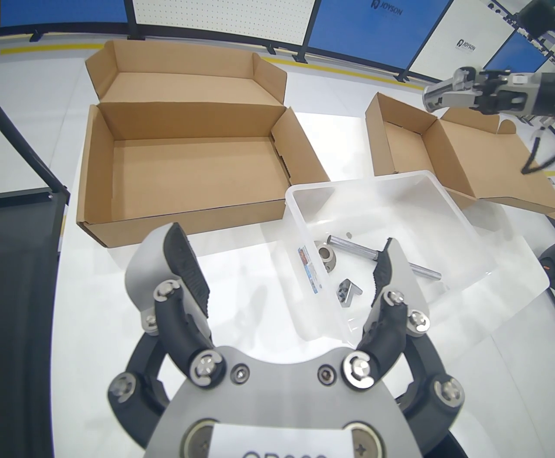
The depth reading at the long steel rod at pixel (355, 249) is 35.2 centimetres.
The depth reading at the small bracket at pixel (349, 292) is 29.6 centimetres.
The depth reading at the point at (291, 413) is 5.3 centimetres.
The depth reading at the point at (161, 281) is 8.3 centimetres.
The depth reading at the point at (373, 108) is 54.1 centimetres.
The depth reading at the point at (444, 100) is 30.5 centimetres.
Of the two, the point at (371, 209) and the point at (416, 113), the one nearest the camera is the point at (371, 209).
